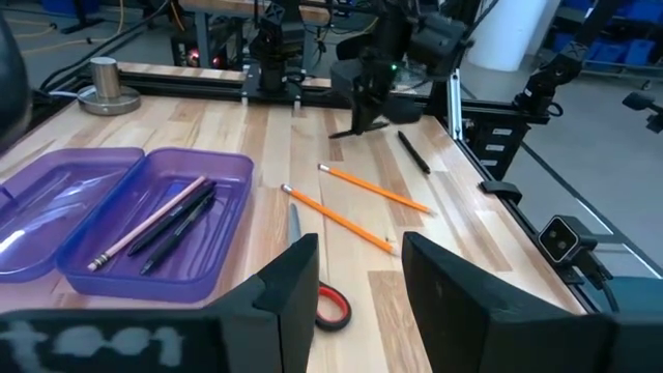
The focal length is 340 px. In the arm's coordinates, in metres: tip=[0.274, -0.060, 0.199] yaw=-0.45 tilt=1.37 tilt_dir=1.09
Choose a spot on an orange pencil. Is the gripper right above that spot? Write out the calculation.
Orange pencil: at (314, 205)
Where the gripper would land: below the picture
Error right in the picture ≈ -0.013 m
Error up in the picture ≈ 0.281 m
Picture right, in the arm's axes = (cos(yaw), sin(yaw)) = (cos(-0.45), sin(-0.45)) = (0.900, -0.435)
Picture up, in the arm's axes = (-sin(yaw), cos(yaw)) = (0.435, 0.900)
Move = error right × picture right + error up × picture up = -0.013 × (0.900, -0.435) + 0.281 × (0.435, 0.900) = (0.111, 0.259) m
New position = tip + move = (0.274, -0.060) + (0.111, 0.259) = (0.385, 0.199) m
Distance to move = √(0.111² + 0.259²) = 0.282 m
Lined up (within 0.02 m)? 0.282 ≥ 0.02, so no
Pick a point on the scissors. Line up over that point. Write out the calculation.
Scissors: at (329, 325)
Where the gripper would land: below the picture
Error right in the picture ≈ 0.011 m
Error up in the picture ≈ 0.109 m
Picture right, in the arm's axes = (cos(yaw), sin(yaw)) = (cos(-0.45), sin(-0.45)) = (0.900, -0.435)
Picture up, in the arm's axes = (-sin(yaw), cos(yaw)) = (0.435, 0.900)
Move = error right × picture right + error up × picture up = 0.011 × (0.900, -0.435) + 0.109 × (0.435, 0.900) = (0.057, 0.093) m
New position = tip + move = (0.274, -0.060) + (0.057, 0.093) = (0.331, 0.033) m
Distance to move = √(0.057² + 0.093²) = 0.109 m
Lined up already (within 0.02 m)? 0.109 ≥ 0.02, so no
